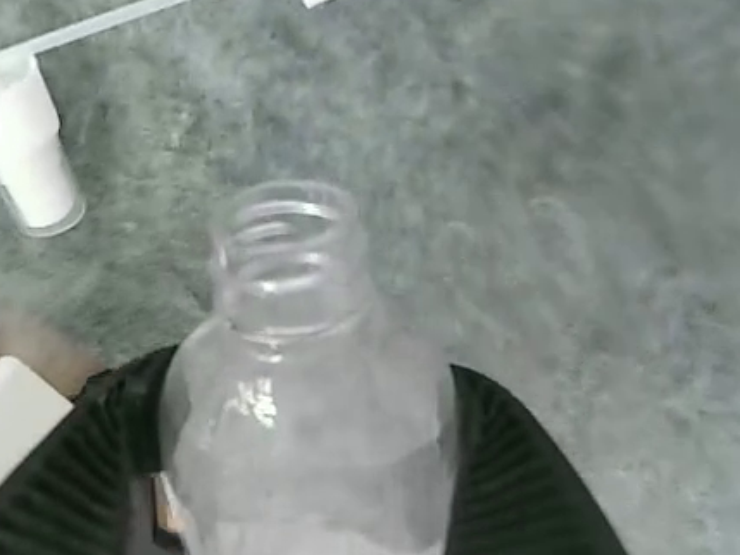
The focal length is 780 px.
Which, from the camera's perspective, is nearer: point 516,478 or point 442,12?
point 516,478

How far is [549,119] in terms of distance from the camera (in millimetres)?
195

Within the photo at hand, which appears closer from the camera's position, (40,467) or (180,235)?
(40,467)

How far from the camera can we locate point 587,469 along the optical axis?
242 mm

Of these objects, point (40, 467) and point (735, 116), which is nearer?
point (40, 467)

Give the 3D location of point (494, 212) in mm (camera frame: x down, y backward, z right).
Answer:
(-17, -206, 33)

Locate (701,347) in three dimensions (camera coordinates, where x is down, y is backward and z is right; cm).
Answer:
(1.9, -22.4, 9.2)

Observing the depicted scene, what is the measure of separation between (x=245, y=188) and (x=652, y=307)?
11.5cm

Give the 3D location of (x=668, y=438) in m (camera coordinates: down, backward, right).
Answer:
(0.047, -0.237, 0.088)

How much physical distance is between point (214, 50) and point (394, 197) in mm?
59

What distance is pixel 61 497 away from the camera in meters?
0.10

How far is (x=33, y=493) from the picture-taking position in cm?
9.6

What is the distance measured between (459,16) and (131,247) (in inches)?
4.12

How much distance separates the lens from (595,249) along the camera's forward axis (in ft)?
0.69

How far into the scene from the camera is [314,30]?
0.607 feet

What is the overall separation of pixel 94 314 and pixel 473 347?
0.357 ft

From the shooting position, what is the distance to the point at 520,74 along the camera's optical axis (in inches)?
7.49

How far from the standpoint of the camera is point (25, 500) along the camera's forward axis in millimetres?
95

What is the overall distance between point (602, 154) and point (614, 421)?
0.271 ft

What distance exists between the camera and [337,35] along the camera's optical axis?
186 mm

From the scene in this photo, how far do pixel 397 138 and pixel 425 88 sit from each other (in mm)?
14
